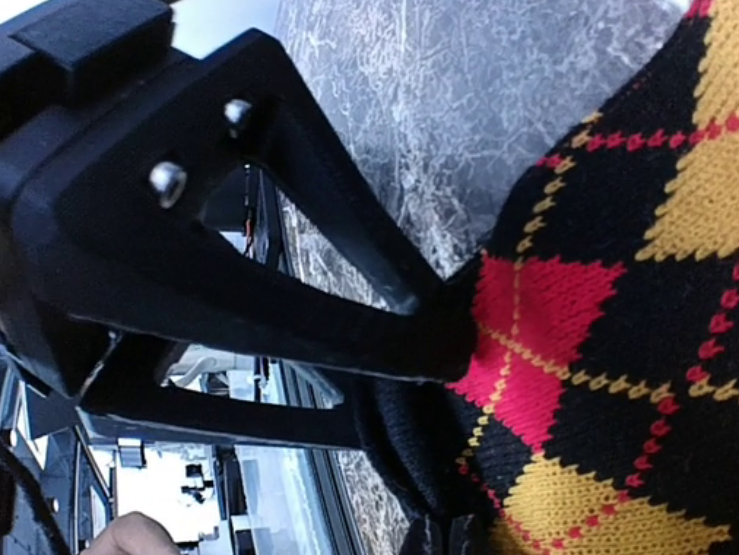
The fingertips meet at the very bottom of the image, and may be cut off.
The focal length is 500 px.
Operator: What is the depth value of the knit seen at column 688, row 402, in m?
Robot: About 0.052 meters from the camera.
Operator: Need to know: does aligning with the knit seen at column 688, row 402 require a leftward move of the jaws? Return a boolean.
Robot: False
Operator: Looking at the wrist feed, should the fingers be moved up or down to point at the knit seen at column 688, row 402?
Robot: Head up to aim at the knit seen at column 688, row 402.
